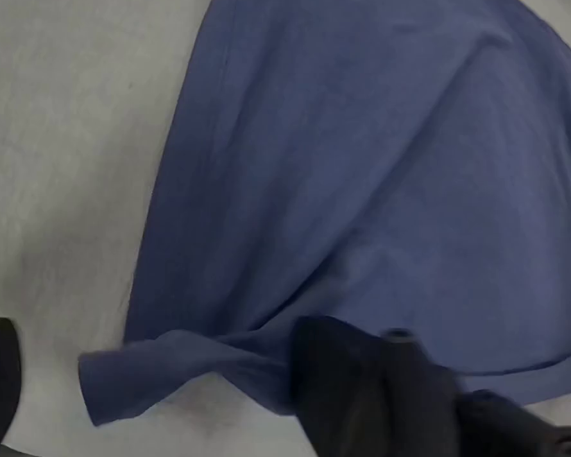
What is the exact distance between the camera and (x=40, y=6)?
0.137 metres

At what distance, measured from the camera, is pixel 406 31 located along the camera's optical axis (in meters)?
0.262

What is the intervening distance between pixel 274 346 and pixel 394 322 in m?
0.069

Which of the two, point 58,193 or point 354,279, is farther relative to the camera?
point 354,279

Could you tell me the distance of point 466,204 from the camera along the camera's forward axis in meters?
0.230

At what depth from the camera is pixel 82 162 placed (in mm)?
131

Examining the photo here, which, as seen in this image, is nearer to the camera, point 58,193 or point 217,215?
point 58,193

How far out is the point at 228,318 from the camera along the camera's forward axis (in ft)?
0.471

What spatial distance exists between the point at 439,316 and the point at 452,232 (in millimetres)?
50

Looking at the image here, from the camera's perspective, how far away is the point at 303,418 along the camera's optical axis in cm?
10.6

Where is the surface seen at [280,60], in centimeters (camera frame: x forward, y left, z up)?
(19.1, -0.1, 9.3)

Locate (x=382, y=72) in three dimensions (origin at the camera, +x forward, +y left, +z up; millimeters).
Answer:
(229, -70, 98)

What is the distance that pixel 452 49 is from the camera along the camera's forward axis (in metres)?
0.288

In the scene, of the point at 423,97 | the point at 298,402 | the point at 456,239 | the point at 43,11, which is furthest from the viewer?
the point at 423,97

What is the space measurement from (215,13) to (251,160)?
9.6 centimetres

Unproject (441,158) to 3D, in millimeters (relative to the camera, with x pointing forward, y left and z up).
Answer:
(231, -105, 40)

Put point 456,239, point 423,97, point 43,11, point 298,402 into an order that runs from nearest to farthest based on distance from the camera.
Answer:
1. point 298,402
2. point 43,11
3. point 456,239
4. point 423,97

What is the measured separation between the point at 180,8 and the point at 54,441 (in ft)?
0.732

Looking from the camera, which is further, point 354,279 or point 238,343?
point 354,279

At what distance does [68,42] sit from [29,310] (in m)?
0.131

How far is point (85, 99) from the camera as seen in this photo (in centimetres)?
13.7

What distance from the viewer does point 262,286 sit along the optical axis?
0.494 ft

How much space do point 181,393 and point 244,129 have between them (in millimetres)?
119
